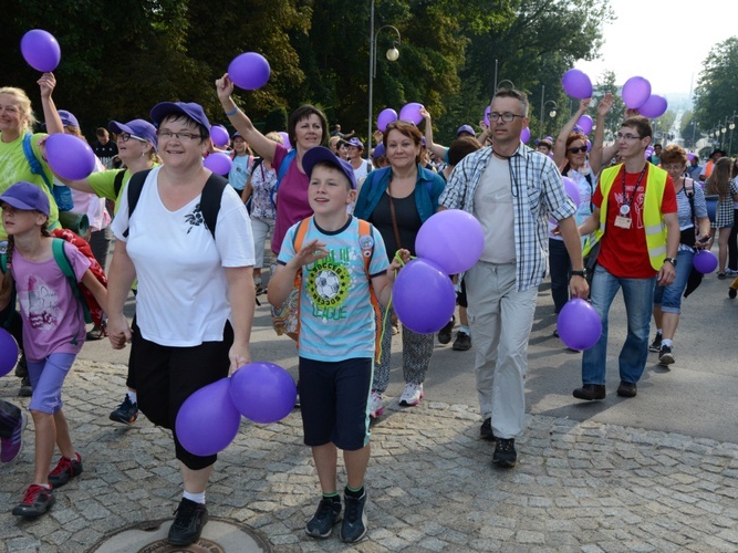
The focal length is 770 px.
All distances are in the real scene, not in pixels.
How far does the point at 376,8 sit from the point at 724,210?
24.9 m

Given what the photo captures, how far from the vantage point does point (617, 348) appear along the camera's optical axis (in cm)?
761

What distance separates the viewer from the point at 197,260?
10.7ft

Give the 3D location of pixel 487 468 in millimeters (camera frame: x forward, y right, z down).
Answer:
(4542, 698, 1131)

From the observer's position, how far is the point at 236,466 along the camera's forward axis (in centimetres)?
448

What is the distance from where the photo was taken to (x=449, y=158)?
6401 mm

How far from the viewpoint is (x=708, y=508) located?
410cm

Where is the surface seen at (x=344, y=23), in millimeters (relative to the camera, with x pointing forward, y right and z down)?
(33309, -1052, -10932)

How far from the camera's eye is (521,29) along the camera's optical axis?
181 feet

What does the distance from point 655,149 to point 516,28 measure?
3948 centimetres

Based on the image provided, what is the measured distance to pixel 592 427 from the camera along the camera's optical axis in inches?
208

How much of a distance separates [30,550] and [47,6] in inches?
750

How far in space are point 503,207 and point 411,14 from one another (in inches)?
1320

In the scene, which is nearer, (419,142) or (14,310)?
(14,310)

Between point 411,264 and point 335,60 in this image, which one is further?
point 335,60

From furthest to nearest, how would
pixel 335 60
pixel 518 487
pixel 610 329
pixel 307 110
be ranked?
pixel 335 60
pixel 610 329
pixel 307 110
pixel 518 487

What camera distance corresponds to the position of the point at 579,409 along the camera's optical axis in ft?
18.7

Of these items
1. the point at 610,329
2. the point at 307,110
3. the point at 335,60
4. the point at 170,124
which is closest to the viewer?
the point at 170,124

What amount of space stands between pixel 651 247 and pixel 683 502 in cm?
220

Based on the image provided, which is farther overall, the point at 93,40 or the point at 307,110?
the point at 93,40

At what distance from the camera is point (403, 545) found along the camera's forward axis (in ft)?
11.9

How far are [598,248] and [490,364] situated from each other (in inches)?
65.4

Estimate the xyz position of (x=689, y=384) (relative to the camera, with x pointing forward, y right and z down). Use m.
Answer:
(6.45, 2.68, 0.90)
